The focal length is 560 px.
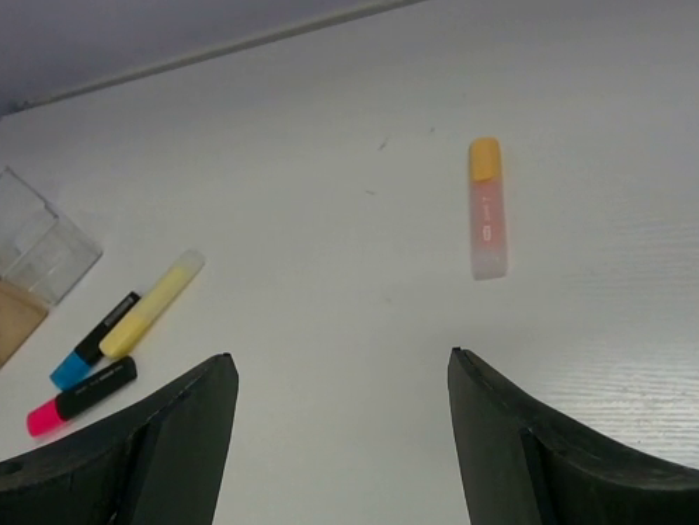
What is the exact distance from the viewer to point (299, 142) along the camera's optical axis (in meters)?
0.543

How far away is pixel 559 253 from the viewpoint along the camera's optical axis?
1.218 feet

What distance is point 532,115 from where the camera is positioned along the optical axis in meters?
0.445

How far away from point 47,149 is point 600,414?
0.736m

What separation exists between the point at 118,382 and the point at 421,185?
0.986ft

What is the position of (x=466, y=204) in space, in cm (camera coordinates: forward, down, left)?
(42.4, -4.4, -8.9)

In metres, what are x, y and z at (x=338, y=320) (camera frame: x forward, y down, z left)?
(0.416, 0.044, 0.008)

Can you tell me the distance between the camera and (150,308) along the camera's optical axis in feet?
1.601

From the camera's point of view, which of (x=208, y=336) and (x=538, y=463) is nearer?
(x=538, y=463)

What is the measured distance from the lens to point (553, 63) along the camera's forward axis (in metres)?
0.465

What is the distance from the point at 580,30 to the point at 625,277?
9.60 inches

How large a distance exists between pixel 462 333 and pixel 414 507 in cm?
11.5

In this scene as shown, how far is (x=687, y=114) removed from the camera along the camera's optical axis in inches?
15.30

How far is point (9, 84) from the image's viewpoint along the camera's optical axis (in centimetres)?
86.8

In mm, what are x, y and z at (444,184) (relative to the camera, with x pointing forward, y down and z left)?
(443, -61, -75)

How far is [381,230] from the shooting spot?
0.444 m

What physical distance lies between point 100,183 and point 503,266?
48.6 cm

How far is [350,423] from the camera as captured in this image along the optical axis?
0.368m

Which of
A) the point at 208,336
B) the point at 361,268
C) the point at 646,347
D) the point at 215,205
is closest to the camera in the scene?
the point at 646,347

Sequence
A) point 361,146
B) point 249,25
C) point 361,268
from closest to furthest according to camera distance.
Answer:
point 361,268
point 361,146
point 249,25

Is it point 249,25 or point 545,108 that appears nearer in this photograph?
point 545,108

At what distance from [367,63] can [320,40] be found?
8.7cm

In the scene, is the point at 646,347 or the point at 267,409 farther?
the point at 267,409
